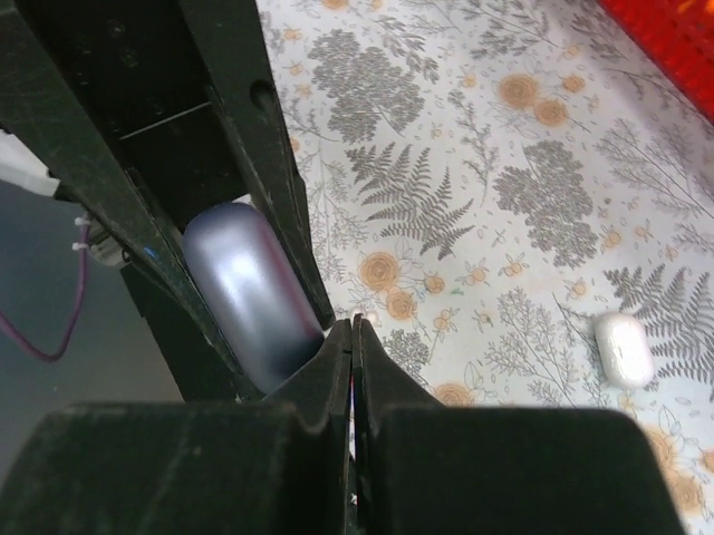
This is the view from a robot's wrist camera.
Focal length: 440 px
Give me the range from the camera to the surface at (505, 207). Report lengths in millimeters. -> 438 millimeters.
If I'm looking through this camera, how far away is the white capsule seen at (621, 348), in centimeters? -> 37.8 centimeters.
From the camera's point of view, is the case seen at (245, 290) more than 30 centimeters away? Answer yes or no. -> No.
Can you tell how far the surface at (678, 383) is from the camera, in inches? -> 15.3 inches.
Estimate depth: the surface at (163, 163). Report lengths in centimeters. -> 16.3 centimeters.
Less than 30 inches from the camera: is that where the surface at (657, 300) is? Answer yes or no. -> Yes.
